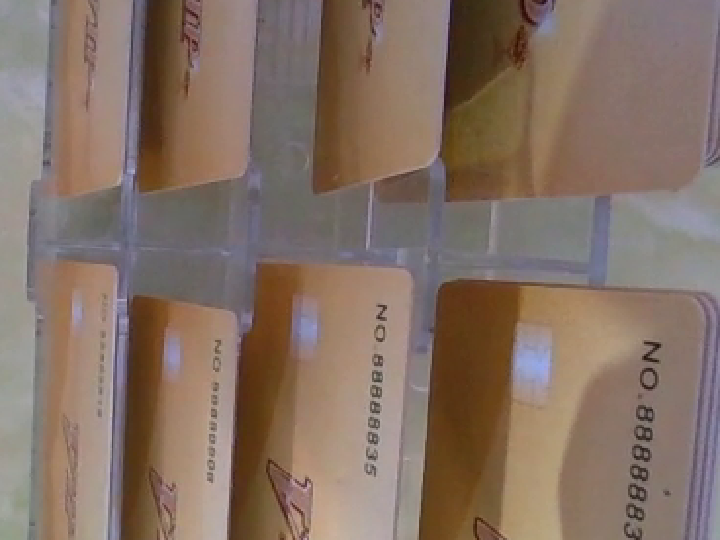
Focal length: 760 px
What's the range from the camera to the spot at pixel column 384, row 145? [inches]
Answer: Its depth is about 4.5 in.
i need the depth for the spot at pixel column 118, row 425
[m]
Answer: Close to 0.143 m.
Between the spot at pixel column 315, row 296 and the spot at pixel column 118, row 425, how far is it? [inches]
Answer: Best guess: 2.0 in.
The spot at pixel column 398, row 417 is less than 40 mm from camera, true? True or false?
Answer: false
